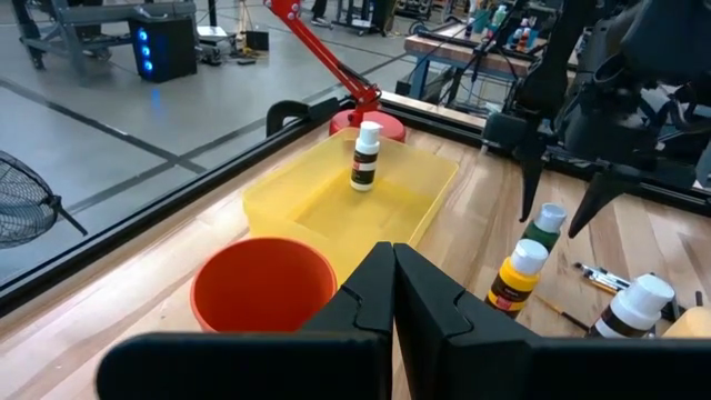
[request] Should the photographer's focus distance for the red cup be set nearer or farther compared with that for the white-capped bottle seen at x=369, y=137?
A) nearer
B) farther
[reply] A)
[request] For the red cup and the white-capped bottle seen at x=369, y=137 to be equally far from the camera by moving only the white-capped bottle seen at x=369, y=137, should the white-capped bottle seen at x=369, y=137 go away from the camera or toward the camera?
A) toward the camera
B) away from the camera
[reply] A)
